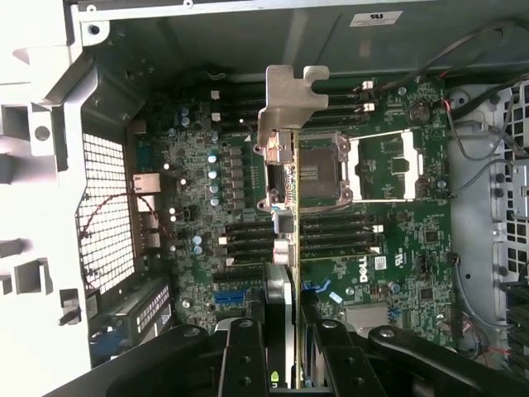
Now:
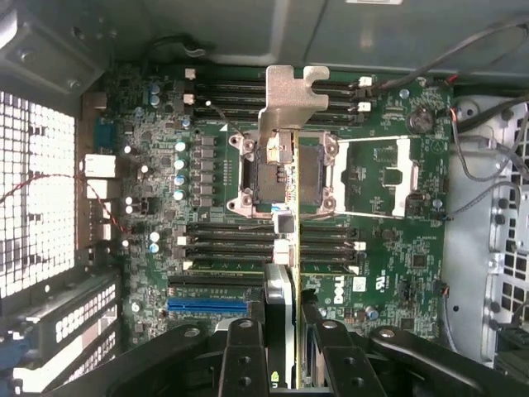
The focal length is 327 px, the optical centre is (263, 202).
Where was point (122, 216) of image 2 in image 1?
[166, 225]
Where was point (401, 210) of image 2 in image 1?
[411, 194]
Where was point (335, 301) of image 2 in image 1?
[361, 280]
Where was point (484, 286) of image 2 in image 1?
[491, 253]
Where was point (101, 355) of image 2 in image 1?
hidden
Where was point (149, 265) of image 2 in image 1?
[194, 266]
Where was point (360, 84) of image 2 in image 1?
[363, 88]
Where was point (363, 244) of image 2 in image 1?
[380, 227]
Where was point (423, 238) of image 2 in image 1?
[432, 216]
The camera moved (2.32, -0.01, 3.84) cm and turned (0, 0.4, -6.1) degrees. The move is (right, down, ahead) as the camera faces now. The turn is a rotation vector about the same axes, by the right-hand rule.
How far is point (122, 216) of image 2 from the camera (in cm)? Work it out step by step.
Match in image 1: (166, 225)
Lens distortion: small
Without the rotation = (166, 225) rotated by (0, -0.4, 6.1) degrees = (162, 214)
Parallax in x = 162 - 122 = 40 px
Pixels from centre = 162 - 263 = -101 px
Depth = (focal length · move right - pixels from centre · move ahead) / parallax = (327 · 2.32 - (-101) · 3.84) / 40 = (758.64 - (-387.84)) / 40 = 1146.48 / 40 = 28.7 cm
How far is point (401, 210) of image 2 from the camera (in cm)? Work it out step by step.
Match in image 1: (411, 194)
Lens distortion: small
Without the rotation = (411, 194) rotated by (0, -0.4, 6.1) degrees = (408, 210)
Parallax in x = 408 - 401 = 7 px, too small to triangulate
Depth by eye ≈ 23.7 cm
